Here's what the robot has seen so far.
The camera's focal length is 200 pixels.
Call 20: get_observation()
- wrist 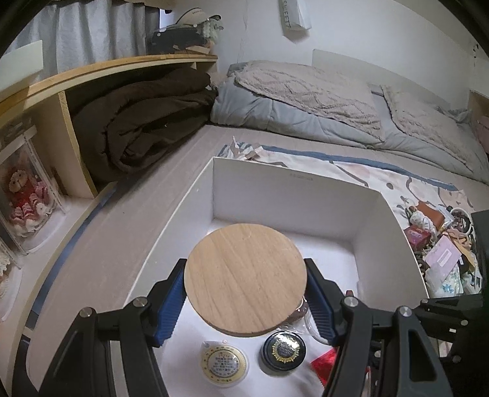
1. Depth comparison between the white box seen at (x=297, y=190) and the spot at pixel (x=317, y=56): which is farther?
The more distant is the spot at pixel (x=317, y=56).
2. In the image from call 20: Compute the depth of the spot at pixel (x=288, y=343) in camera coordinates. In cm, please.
Close to 17 cm.
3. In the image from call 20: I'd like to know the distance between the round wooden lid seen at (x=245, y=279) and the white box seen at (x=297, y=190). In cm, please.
Roughly 21 cm in a straight line.
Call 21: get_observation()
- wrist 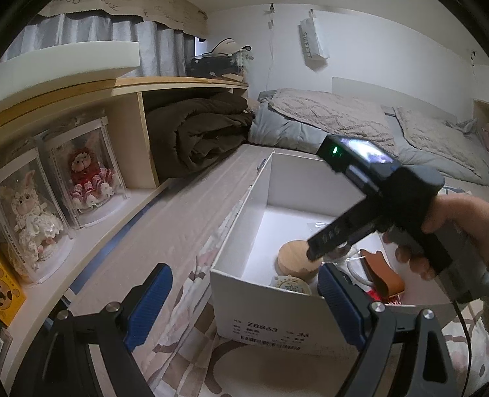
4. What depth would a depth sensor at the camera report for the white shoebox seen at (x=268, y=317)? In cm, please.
Maybe 13 cm.
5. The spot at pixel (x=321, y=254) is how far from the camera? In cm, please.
Roughly 18 cm from the viewpoint.
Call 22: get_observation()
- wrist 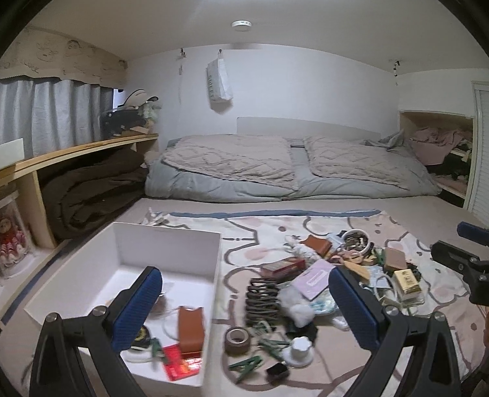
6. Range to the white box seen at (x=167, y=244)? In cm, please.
Close to 41 cm.
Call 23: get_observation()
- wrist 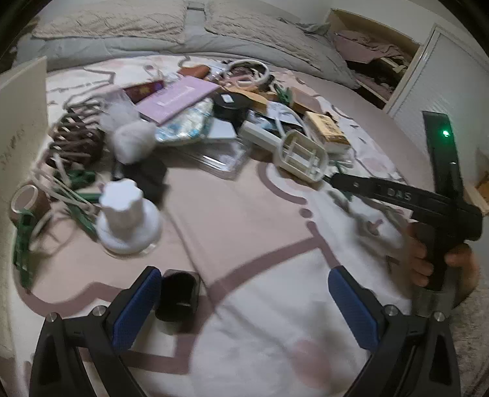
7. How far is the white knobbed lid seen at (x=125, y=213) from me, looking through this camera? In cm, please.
Looks like 11 cm.
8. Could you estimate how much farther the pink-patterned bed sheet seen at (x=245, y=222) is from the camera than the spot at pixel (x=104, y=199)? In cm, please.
The pink-patterned bed sheet seen at (x=245, y=222) sits 6 cm further back.
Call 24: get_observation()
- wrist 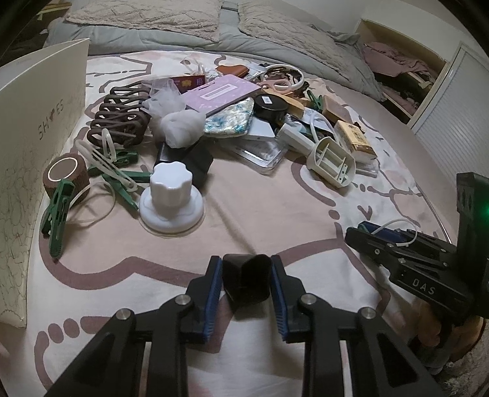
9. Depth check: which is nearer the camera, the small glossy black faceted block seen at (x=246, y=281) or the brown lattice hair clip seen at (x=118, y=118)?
Looks like the small glossy black faceted block.
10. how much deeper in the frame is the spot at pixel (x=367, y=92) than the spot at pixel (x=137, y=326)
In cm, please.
About 93 cm further away.
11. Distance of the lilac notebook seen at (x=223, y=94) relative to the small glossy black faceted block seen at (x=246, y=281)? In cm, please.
22 cm
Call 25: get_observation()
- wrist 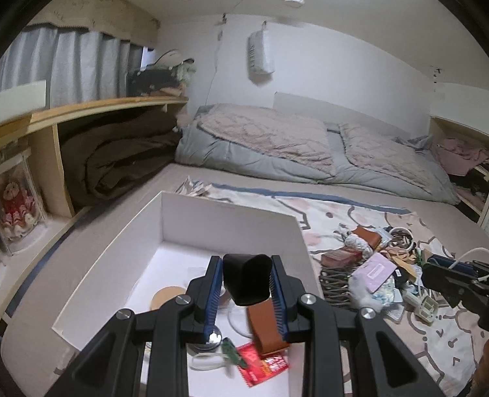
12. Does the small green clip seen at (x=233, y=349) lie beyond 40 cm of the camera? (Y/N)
N
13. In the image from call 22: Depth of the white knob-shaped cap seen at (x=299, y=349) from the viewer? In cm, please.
It's about 22 cm away.
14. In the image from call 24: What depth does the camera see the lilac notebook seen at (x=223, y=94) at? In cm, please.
Looks like 23 cm.
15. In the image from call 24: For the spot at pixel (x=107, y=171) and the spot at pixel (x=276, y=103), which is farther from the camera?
The more distant is the spot at pixel (x=276, y=103).
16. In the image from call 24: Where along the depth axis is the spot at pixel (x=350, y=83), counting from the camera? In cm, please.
93 cm from the camera.
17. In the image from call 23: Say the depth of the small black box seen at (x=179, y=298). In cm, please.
Roughly 10 cm.
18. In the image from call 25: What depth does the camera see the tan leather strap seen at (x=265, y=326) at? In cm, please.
It's about 25 cm away.
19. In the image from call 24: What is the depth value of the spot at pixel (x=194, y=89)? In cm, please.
24 cm or so.
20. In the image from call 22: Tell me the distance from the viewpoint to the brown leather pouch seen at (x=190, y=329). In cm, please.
About 27 cm.
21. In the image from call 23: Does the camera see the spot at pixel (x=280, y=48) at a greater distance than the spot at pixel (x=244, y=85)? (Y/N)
Y
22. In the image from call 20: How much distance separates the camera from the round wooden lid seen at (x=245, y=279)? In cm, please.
Roughly 10 cm.
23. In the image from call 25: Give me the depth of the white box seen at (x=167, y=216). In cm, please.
38 cm or so.
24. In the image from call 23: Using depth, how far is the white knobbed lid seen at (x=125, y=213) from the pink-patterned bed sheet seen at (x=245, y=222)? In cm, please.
My estimate is 9 cm.
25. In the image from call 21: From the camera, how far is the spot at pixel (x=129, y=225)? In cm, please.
About 40 cm.
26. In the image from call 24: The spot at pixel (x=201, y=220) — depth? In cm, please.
About 15 cm.
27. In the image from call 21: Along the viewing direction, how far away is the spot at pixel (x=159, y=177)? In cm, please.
The depth is 50 cm.
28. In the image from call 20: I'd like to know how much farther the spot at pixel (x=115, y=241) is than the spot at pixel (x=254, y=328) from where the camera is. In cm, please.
My estimate is 23 cm.
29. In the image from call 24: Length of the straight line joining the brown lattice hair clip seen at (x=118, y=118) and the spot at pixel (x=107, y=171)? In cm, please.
Around 6 cm, point to point.
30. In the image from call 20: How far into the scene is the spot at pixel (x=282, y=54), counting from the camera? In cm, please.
About 94 cm from the camera.
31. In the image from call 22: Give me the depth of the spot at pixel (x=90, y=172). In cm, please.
It's roughly 53 cm from the lens.
